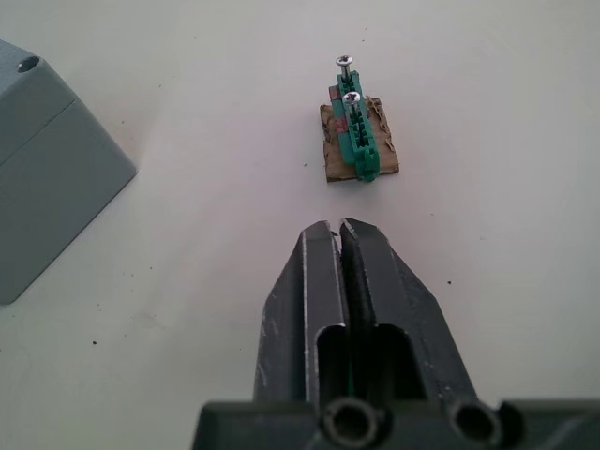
The point at (x=197, y=231) sits 131 mm from the camera.
The range from the camera to the point at (x=378, y=105) is 144 mm.
Going straight from the point at (x=372, y=188) to the point at (x=197, y=231) covers 64 mm.
Of the two, the point at (x=358, y=277) and the point at (x=372, y=188), the farther is the point at (x=372, y=188).
